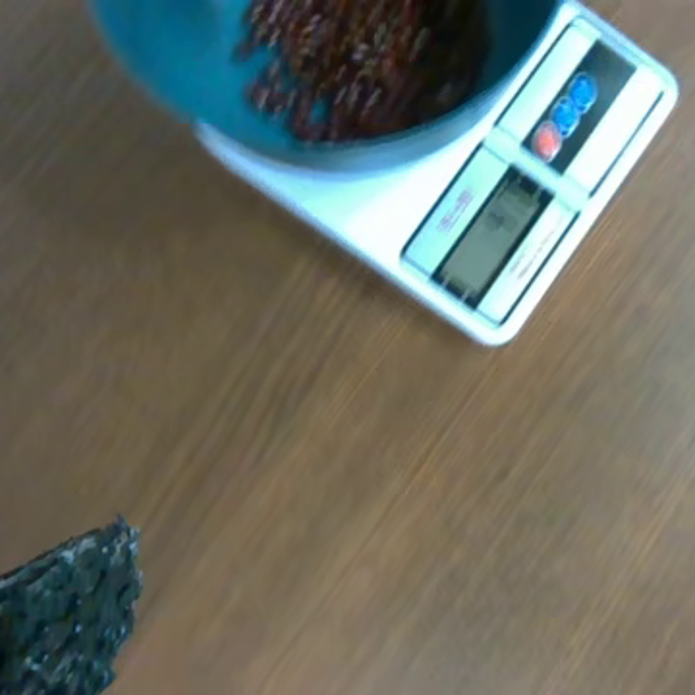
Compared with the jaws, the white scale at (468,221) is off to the right.
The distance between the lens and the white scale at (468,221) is 0.280 m.
